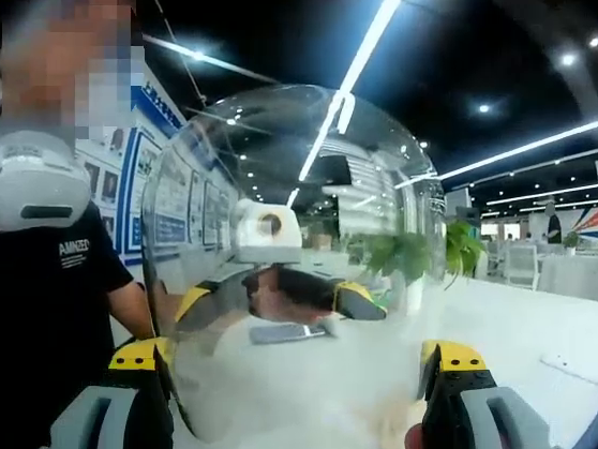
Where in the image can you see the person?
(42, 292)

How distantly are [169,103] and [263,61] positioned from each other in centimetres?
117.6

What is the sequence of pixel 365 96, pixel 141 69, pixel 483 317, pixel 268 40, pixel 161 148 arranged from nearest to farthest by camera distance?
pixel 483 317 < pixel 141 69 < pixel 268 40 < pixel 161 148 < pixel 365 96

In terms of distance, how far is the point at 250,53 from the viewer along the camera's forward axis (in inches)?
75.55

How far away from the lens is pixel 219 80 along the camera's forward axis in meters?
2.351

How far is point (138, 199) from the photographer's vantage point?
1681 mm

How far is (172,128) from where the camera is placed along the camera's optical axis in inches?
87.88

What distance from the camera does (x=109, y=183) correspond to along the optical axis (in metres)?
1.231

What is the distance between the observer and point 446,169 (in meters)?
3.828

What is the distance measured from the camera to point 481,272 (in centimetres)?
307.4

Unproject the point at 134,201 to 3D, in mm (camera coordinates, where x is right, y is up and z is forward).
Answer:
(-1448, 215, 1609)

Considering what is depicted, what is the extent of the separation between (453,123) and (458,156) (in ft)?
3.292

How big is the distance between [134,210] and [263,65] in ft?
6.780

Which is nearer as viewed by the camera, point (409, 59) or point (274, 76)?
point (409, 59)

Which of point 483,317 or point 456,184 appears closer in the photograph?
point 483,317

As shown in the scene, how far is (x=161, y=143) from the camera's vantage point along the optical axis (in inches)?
79.82

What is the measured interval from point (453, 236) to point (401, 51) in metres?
2.337

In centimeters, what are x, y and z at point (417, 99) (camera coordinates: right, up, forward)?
(156.3, 167.9, 236.8)
